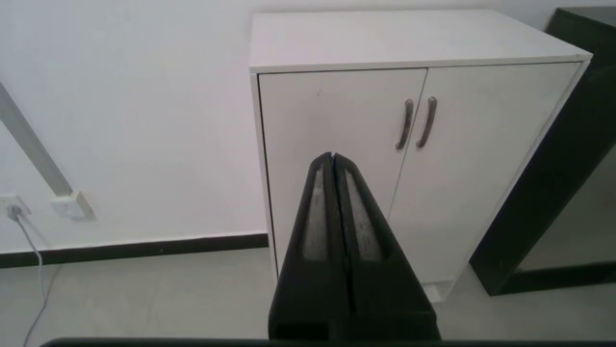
[request] Seen from the camera, which is farther off, the handles at (407,123) or the spot at (422,213)?
[reply] The spot at (422,213)
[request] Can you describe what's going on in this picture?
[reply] A dark gripper points into a plain room with a white wall and a pale floor. A white two-door cabinet stands near the wall, with a dark piece of furniture to its right. On the left, a cable is plugged in low on the wall.
[request] Give me the range from the camera to the spot at (585,160). (in cm) Roughly is fine.
[reply] About 60 centimeters
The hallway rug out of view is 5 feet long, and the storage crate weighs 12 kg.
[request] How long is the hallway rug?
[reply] The hallway rug is 5 feet long.
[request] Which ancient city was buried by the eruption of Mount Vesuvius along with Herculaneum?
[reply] Pompeii
[request] Need depth of the spot at (532,24) from the camera. (in cm) Roughly is fine.
[reply] About 67 centimeters
[request] How far is it from the handles at (407,123) over to the spot at (286,123) (cm)? Roughly is fine.
[reply] About 18 centimeters
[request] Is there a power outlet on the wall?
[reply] Yes, low on the left.
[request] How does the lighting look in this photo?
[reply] Fairly dim and slightly dull
